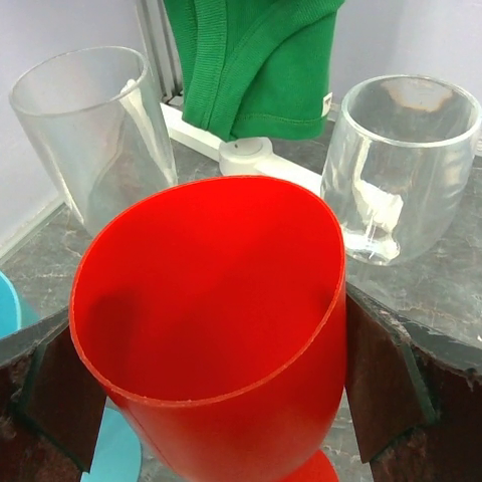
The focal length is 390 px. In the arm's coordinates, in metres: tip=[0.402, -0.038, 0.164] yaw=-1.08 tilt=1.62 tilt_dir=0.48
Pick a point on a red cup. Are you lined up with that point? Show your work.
Red cup: pixel (208, 298)
Spot straight below the gripper: (228, 307)
Error right in the image ~ -0.008 m
Error up in the image ~ 0.002 m
Image right, in the arm's axes = (cos(yaw), sin(yaw)) = (cos(-1.08), sin(-1.08)) = (0.471, -0.882)
Image up, in the arm's axes = (-sin(yaw), cos(yaw)) = (0.882, 0.471)
Move = error right * image right + error up * image up = -0.008 * (0.471, -0.882) + 0.002 * (0.882, 0.471) = (-0.002, 0.008) m
Goal = tip + move = (0.402, -0.038) + (-0.002, 0.008) = (0.400, -0.030) m
Distance to move = sqrt((-0.002)**2 + 0.008**2) = 0.008 m
Lined up (within 0.02 m)? 0.008 < 0.02, so yes
